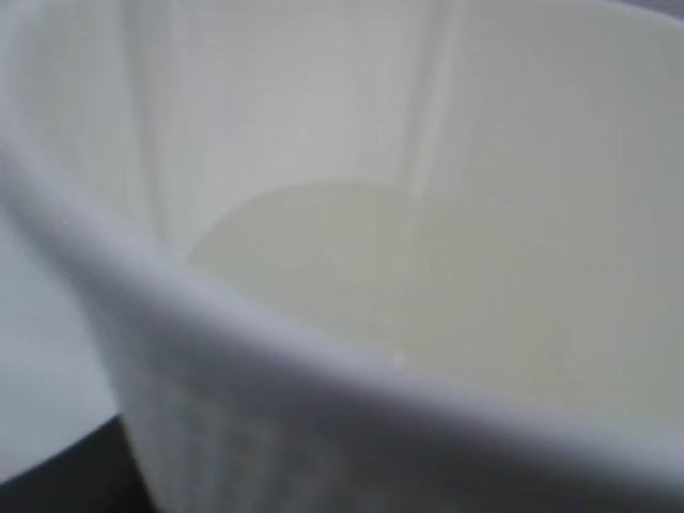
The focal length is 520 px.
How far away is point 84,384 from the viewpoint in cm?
22.9

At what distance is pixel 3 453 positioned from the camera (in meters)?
0.20

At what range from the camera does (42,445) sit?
0.670 ft

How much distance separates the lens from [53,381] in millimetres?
227

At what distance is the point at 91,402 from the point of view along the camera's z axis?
8.78 inches

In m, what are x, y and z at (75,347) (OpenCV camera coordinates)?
(-0.123, 0.050, 0.244)

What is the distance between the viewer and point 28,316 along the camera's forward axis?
25.3 cm

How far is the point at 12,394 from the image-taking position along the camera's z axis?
218 mm

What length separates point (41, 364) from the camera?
23.2 cm

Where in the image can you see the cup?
[321, 322]

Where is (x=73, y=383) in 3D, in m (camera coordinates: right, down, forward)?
(-0.115, 0.062, 0.228)
